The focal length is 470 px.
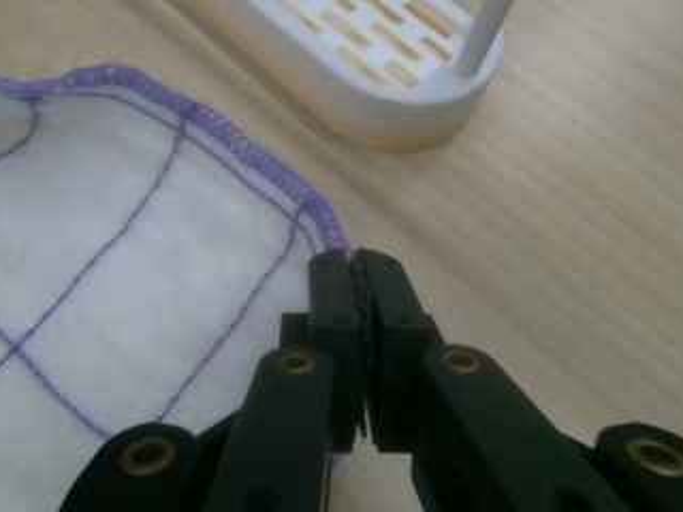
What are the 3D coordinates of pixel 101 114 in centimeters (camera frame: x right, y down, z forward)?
(-8.4, -5.0, 15.5)

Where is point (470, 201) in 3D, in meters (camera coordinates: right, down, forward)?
(0.043, -0.018, 0.160)

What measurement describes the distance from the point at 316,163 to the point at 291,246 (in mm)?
32

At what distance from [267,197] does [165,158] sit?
0.123ft

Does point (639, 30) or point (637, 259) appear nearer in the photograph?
point (637, 259)

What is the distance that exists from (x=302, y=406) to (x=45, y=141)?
0.466 feet

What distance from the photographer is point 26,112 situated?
152 millimetres

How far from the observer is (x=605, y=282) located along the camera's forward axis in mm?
154

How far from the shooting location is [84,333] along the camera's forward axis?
0.418 ft

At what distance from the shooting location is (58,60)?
16.2cm

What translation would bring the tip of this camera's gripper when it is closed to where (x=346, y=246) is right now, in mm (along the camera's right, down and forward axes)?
(1, -10, 34)

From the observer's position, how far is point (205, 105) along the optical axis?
161 millimetres

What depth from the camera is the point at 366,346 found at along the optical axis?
0.09m

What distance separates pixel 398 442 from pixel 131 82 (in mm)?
152

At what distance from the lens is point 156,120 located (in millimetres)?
157

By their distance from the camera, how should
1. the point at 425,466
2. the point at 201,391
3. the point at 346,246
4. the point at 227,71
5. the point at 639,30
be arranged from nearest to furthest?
1. the point at 425,466
2. the point at 201,391
3. the point at 346,246
4. the point at 227,71
5. the point at 639,30

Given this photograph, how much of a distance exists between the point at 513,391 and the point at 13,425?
0.410ft

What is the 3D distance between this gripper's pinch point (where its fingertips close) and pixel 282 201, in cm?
5.0

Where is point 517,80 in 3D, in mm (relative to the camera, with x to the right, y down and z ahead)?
(67, -68, 183)

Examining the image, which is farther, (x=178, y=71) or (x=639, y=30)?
(x=639, y=30)

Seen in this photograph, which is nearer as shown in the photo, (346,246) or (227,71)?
(346,246)

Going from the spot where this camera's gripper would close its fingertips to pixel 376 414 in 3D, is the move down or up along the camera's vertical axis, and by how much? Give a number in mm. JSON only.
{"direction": "down", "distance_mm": 21}

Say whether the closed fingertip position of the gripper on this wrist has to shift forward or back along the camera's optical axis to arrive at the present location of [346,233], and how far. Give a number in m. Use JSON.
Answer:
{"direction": "forward", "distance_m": 0.037}

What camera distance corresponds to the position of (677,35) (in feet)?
0.66

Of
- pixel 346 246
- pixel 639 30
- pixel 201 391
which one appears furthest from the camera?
pixel 639 30

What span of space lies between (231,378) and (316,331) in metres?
0.06

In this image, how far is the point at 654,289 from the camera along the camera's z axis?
0.510ft
